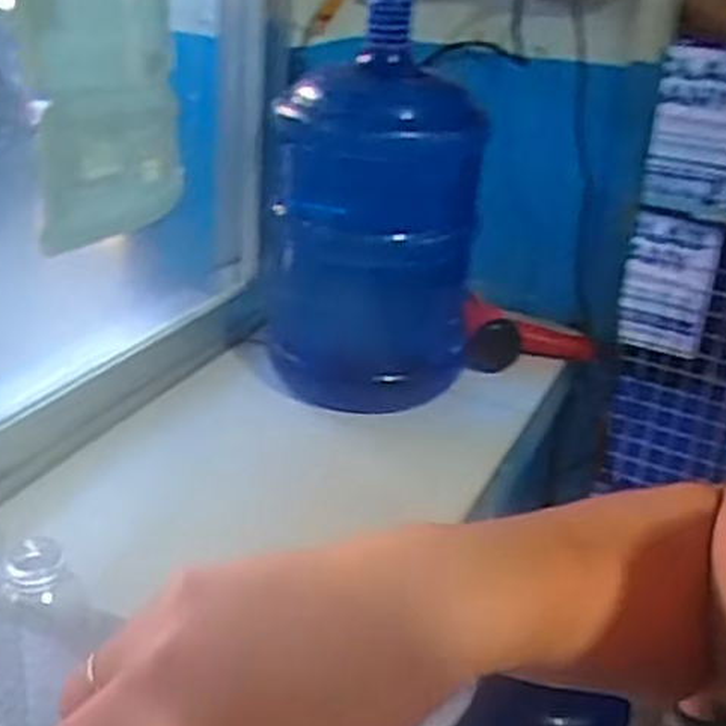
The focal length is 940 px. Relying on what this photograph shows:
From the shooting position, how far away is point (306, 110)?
0.985 meters

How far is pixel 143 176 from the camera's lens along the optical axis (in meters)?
1.009

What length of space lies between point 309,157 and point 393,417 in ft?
1.095

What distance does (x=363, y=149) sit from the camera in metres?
0.936

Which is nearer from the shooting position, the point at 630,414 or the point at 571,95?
the point at 571,95

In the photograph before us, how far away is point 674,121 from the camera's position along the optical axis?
186.7 centimetres

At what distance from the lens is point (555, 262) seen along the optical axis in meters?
1.297

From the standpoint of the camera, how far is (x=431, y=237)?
43.12 inches

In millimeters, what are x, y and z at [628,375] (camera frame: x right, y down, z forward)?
(598, 28, 2123)

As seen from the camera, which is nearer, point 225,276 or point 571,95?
point 571,95

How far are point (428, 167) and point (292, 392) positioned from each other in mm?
318

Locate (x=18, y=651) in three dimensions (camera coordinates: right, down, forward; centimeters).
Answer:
(-21.3, 17.9, 58.2)

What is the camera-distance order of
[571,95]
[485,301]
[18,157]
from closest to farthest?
1. [18,157]
2. [571,95]
3. [485,301]

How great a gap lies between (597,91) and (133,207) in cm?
57.9

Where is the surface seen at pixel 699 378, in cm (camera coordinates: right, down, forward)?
(76.3, 3.5, 214.1)

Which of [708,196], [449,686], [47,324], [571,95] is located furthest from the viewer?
[708,196]

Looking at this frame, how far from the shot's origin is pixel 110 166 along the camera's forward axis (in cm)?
94.7

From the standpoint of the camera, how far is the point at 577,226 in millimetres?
1286

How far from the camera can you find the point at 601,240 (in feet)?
4.401

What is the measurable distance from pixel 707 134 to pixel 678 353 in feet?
1.590

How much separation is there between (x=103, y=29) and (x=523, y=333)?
0.636 meters

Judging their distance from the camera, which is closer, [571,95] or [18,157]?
[18,157]

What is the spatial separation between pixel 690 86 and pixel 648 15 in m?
0.749
